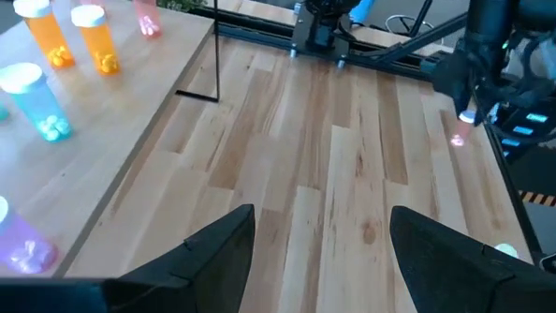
Would you say the orange medicine bottle at (51, 48) or the pink bottle at (28, 253) is farther from the gripper's fingertips?
A: the pink bottle
B: the orange medicine bottle
Answer: B
Would the gripper have to move left to line up with the white cap at (21, 75)?
A: Yes
B: No
Answer: A
Which direction in the image, down or up, should the white cap at (21, 75) be moved toward the pink bottle at (28, 253)?
A: down
B: up
Answer: A
